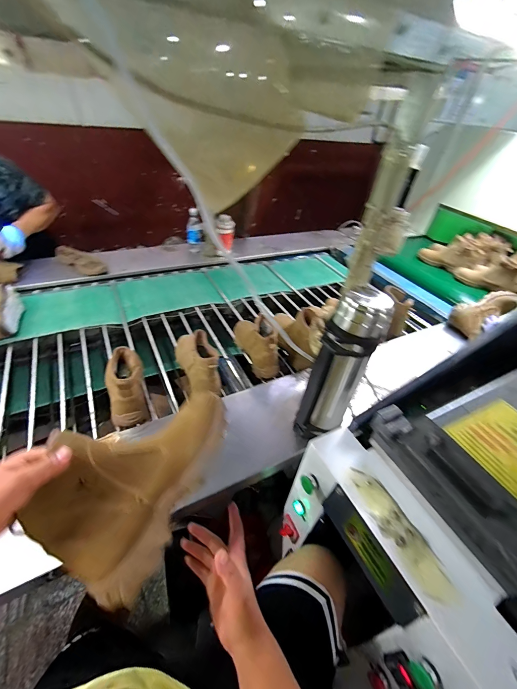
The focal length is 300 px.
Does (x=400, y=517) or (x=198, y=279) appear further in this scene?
(x=198, y=279)

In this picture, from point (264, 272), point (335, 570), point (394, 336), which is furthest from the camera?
point (264, 272)

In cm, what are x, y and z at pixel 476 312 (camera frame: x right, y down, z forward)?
(86.0, -12.6, 118.5)

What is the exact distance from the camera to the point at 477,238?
5.596ft

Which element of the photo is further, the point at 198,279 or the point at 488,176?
the point at 488,176

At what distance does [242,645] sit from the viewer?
1.137ft

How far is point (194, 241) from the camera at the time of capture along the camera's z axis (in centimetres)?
147.5

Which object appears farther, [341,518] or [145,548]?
[341,518]

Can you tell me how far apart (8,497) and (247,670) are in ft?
1.041

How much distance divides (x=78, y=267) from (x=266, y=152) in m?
1.169

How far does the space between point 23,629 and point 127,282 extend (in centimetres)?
124.6

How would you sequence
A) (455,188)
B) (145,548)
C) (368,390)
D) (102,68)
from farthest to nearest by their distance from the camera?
1. (455,188)
2. (368,390)
3. (145,548)
4. (102,68)

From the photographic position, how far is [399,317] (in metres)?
1.126

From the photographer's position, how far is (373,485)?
0.557 meters

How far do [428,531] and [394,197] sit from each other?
2.014 feet

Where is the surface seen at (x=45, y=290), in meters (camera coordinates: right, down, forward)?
(-0.856, -0.216, 1.210)

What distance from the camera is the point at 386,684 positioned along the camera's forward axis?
549 millimetres

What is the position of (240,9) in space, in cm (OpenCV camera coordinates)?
(-1.9, -34.7, 31.1)

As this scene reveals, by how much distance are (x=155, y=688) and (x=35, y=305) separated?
1.224 meters

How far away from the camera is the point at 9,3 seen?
0.745 m

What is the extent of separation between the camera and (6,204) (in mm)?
1193

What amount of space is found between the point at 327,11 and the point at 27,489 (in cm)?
62.8

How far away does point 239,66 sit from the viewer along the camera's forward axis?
1.097 ft
